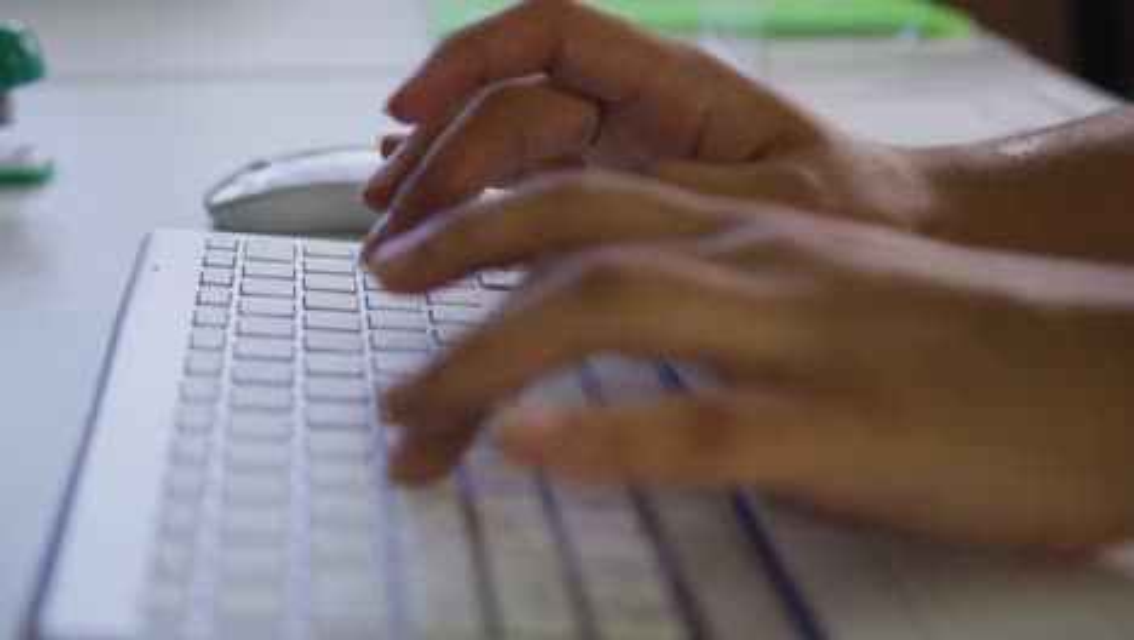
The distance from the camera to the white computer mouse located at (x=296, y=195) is 1106 mm.
